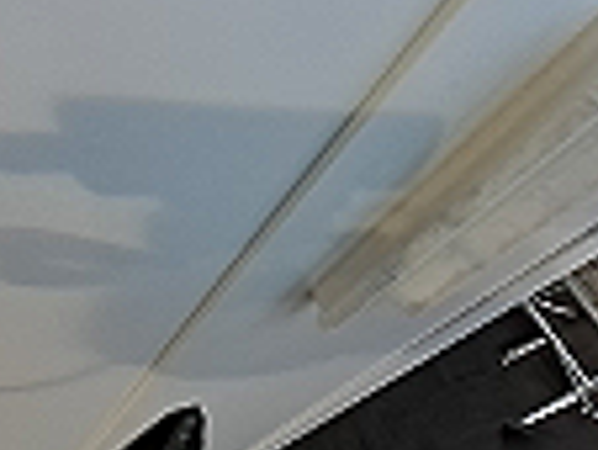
ok so the spot at pixel <171, 357> and the spot at pixel <568, 87>, which one is further away from the camera in this shot
the spot at pixel <171, 357>
Is the spot at pixel <23, 267> more than 10 in from where the picture was taken? Reply YES or NO.
NO
From where this photo was taken, how far away is the spot at pixel <29, 246>, in inches? Roughly is fine.
7 in
Between the spot at pixel <18, 34> and the spot at pixel <23, 267>, how far is it, in inches? Roughly is fine.
4 in
Less than 3 in from the camera: is that where the spot at pixel <18, 34> is? Reply YES or NO.
NO
depth of the spot at pixel <441, 389>
(in inches) Roughly is fine.
63 in
